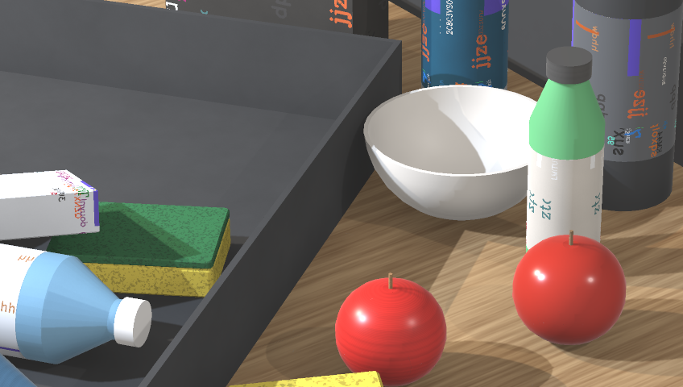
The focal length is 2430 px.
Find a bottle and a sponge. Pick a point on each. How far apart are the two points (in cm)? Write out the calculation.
Bottle: pixel (565, 151), depth ≈ 159.3 cm
Sponge: pixel (153, 247), depth ≈ 162.5 cm
Offset across the image ≈ 28.1 cm
Depth offset = 162.5 − 159.3 = 3.2 cm
Distance = √(offset across the image² + depth offset²) = √(28.1² + 3.2²) = 28.3 cm
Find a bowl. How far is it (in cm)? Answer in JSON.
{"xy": [453, 146], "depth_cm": 177.6}
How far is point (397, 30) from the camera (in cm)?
199.0
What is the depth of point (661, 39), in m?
1.664
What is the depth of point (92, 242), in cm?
163.3
